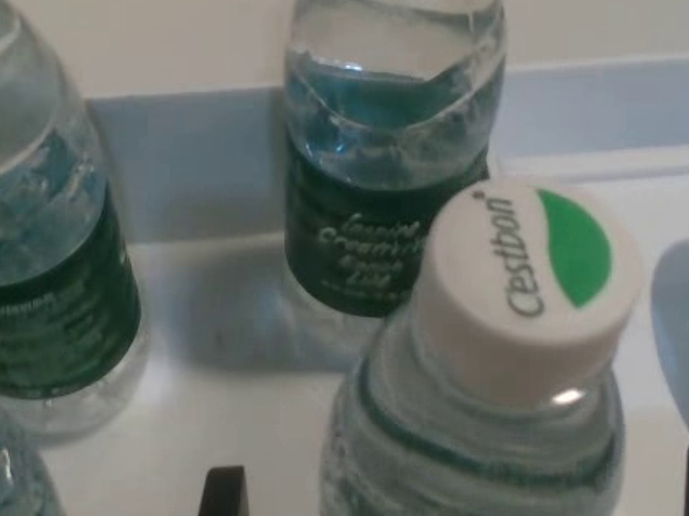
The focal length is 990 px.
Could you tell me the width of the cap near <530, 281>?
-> 0.03 m
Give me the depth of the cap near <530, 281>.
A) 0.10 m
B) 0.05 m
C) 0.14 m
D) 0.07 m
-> C
